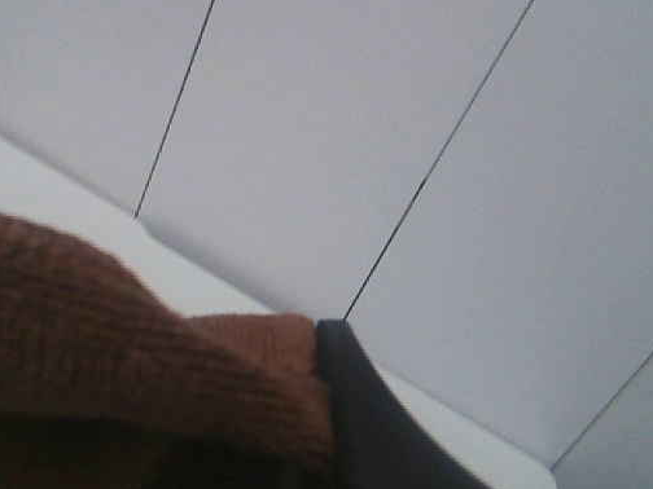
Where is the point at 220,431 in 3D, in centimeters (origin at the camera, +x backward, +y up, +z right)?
(-8.1, -2.3, -1.3)

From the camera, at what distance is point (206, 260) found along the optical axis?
0.829 meters

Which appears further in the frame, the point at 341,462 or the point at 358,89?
the point at 358,89

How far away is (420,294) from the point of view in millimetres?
768

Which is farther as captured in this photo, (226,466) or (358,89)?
(358,89)

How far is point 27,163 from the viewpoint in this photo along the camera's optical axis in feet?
2.774

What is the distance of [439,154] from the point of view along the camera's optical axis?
69.3cm

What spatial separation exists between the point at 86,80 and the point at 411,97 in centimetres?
39.7

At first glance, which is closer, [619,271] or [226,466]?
[226,466]

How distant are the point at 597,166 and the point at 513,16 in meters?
0.175

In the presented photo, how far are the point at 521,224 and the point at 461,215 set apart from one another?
0.063 metres

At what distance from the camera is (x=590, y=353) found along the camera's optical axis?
0.760 metres

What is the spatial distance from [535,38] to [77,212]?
1.875 ft

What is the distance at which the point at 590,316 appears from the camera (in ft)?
2.426

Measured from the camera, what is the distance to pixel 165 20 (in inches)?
27.81

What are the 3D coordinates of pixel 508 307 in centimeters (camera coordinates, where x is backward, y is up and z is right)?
(-75.3, -7.1, 20.7)

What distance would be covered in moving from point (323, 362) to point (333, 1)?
0.604m

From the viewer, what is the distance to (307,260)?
0.786 meters

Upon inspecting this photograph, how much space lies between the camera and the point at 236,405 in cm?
8.4

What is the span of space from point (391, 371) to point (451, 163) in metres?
0.289

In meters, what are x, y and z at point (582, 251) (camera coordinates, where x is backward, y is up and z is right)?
(-0.708, -0.007, 0.273)
